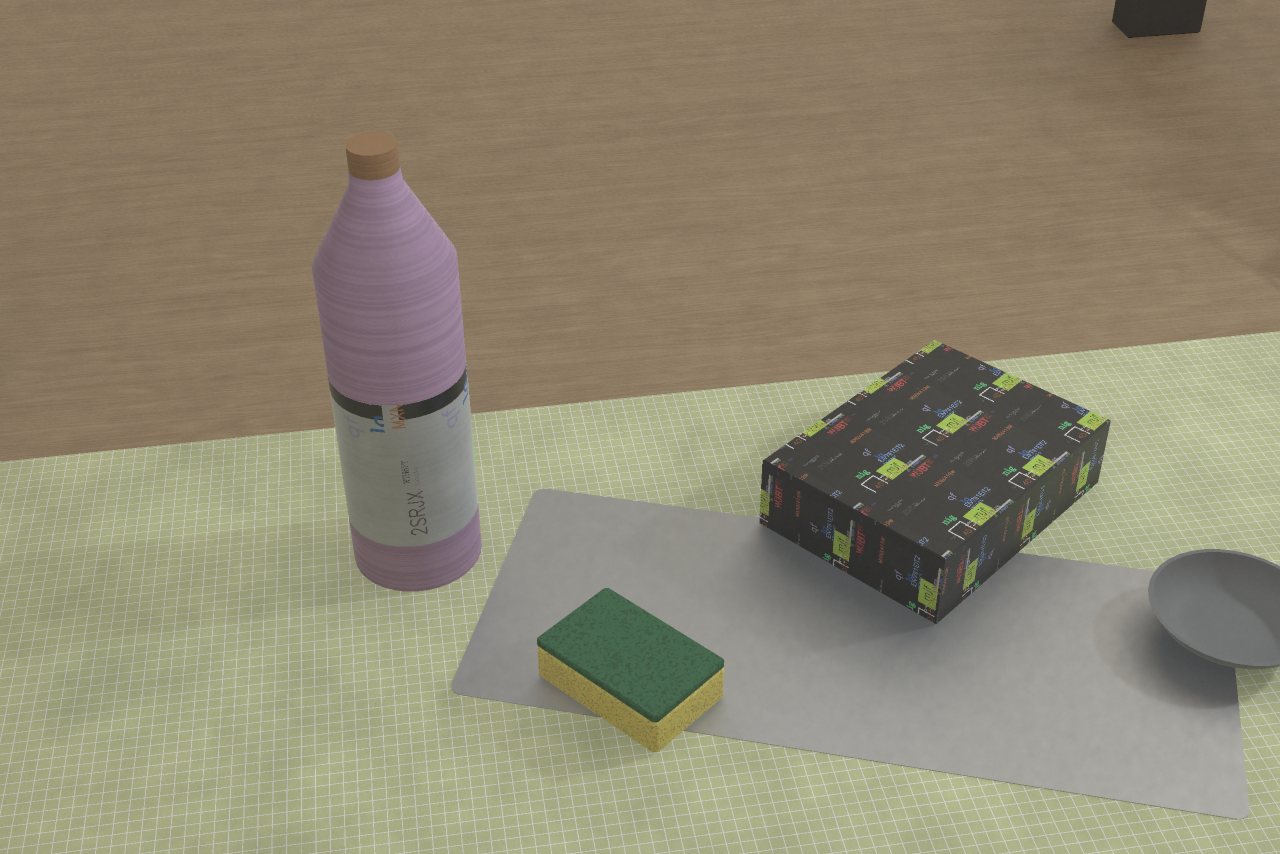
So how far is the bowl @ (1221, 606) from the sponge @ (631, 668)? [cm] 39.8 cm or so.
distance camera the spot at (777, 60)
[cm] Somewhere near 374.5 cm.
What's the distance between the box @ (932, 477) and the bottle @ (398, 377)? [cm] ~36.6 cm
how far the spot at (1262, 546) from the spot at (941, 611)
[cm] 24.6 cm
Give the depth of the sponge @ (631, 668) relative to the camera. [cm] It's 98.5 cm away.
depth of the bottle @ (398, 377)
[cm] It's roughly 98.7 cm from the lens.
